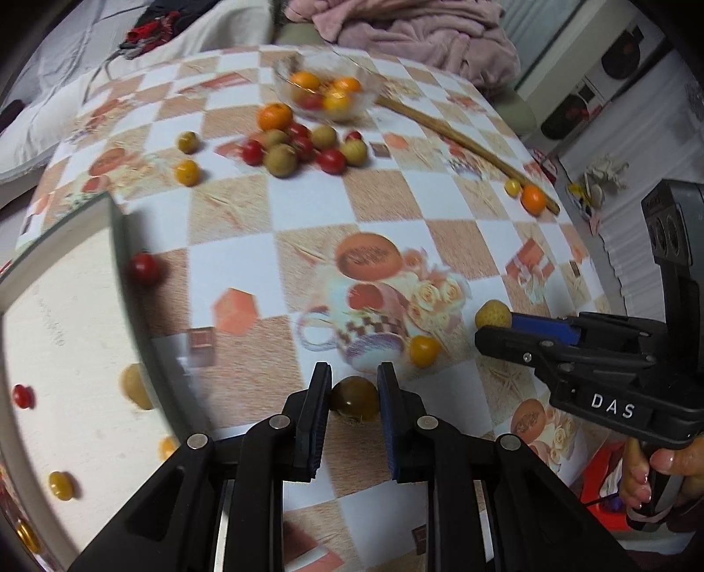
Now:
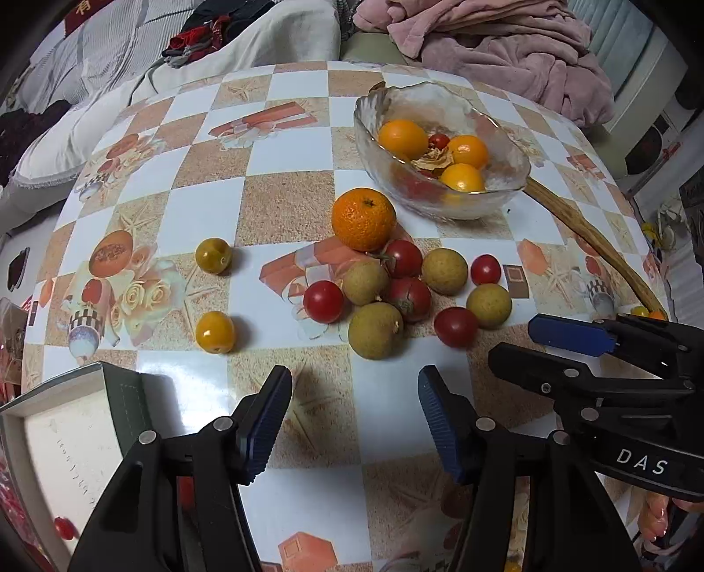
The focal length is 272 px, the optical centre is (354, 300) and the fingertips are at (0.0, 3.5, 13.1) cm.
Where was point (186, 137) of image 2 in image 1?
[158, 96]
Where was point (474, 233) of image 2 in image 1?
[348, 126]
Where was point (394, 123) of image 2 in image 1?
[298, 74]
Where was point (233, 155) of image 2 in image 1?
[195, 101]
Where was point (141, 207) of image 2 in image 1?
[130, 133]
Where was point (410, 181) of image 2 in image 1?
[305, 97]
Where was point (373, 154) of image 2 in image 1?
[283, 87]
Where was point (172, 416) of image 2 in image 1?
[153, 239]
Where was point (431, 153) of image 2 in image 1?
[322, 89]
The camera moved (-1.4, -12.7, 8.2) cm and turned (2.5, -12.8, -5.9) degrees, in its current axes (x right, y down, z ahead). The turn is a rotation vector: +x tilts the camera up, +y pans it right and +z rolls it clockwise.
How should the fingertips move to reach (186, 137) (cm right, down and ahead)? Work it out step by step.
Same point in image 1: (158, 96)
Lens distortion: too large to triangulate
Depth ~ 19.4 cm
Right of the camera ~ -16.6 cm
Down from the camera ~ -16.1 cm
Offset = (right, down, depth) - fingertips = (-16.6, -16.1, 19.4) - (0.0, 3.5, 13.1) = (-16.6, -19.6, 6.3) cm
Between the fingers? no
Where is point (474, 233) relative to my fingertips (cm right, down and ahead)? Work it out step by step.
Same point in image 1: (348, 126)
Lens distortion: too large to triangulate
Depth ~ 17.5 cm
Right of the camera ~ 8.5 cm
Down from the camera ~ -4.7 cm
Offset = (right, down, depth) - fingertips = (8.5, -4.7, 17.5) - (0.0, 3.5, 13.1) = (8.5, -8.2, 4.4) cm
Between the fingers? no
